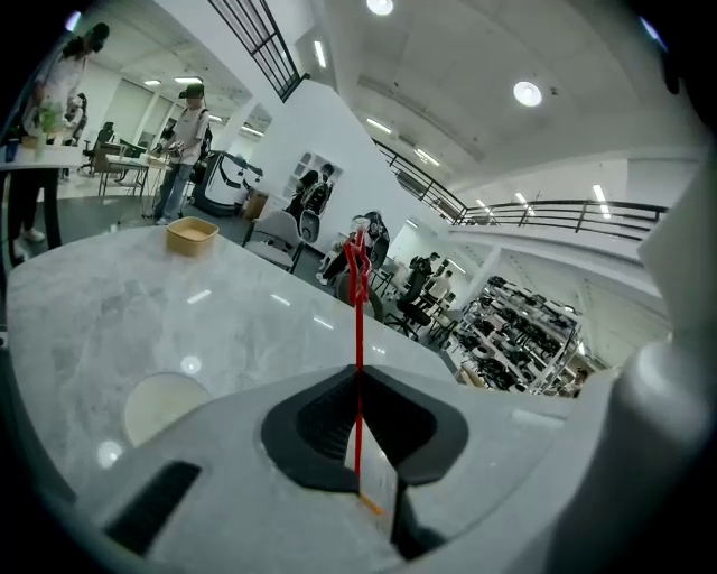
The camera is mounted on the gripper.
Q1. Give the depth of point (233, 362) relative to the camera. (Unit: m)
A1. 0.219 m

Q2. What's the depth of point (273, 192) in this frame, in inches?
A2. 122.5 in

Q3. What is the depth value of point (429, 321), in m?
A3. 2.510 m

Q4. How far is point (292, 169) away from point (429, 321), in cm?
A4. 389.6 cm

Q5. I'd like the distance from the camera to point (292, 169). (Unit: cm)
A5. 302.2 cm

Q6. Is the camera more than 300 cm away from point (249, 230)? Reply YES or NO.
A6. NO

